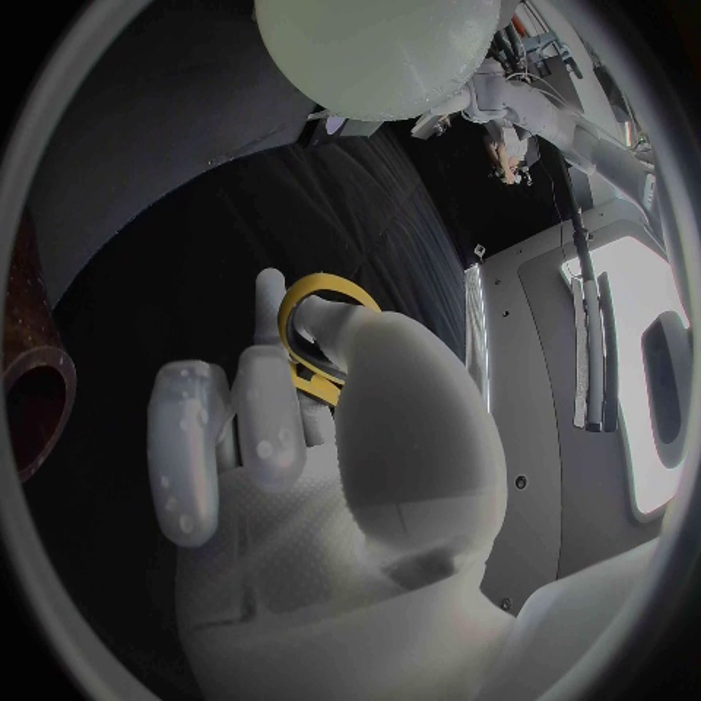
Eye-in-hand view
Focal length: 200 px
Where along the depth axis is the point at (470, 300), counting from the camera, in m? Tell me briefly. About 2.0m from the camera.
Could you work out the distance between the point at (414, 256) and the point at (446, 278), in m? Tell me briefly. My estimate is 0.7m.
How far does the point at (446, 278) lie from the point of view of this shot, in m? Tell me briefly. I'd say 1.7m.
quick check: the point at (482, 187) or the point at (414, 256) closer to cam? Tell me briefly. It's the point at (414, 256).
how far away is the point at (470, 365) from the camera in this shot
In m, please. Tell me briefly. I'd say 1.6m.
